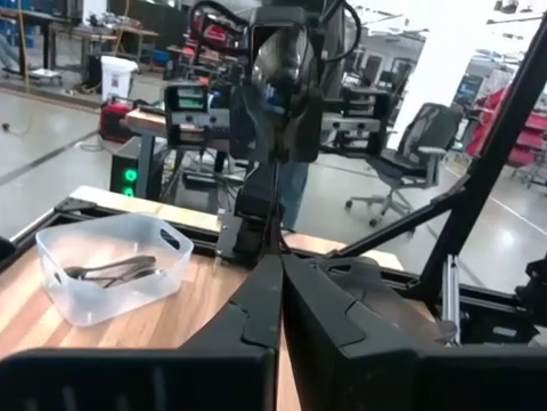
how far away is the spot at (48,336) from the camera in this shot
Tell me briefly.
=> 0.44 m, roughly.
how far away is the spot at (384,32) from the camera in this shot
Tell me briefly.
=> 4.98 m, roughly.
how far away is the spot at (419,130) from the camera in this shot
Tell me briefly.
=> 3.06 m, roughly.
how far away is the spot at (0,113) from the camera in this shot
Tell me briefly.
=> 3.75 m, roughly.
how far away is the spot at (443,235) from the camera in this shot
Tell me briefly.
=> 0.70 m, roughly.
how far away is the spot at (328,393) from the camera in this shot
Tell me briefly.
=> 0.07 m, roughly.
Distance, the spot at (391,62) to the spot at (384,32)? Tell me briefly.
=> Straight line: 0.39 m.
